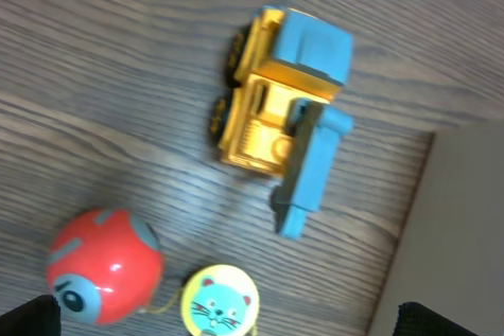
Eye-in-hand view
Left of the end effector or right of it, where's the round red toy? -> Left.
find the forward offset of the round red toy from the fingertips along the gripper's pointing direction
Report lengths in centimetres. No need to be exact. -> 5 centimetres.
